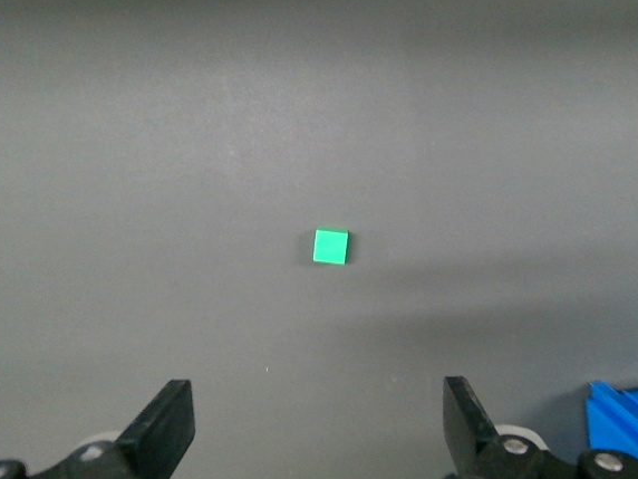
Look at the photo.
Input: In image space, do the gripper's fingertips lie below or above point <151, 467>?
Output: above
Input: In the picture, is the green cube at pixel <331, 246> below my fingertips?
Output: no
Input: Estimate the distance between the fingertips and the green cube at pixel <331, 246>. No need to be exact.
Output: 33 centimetres
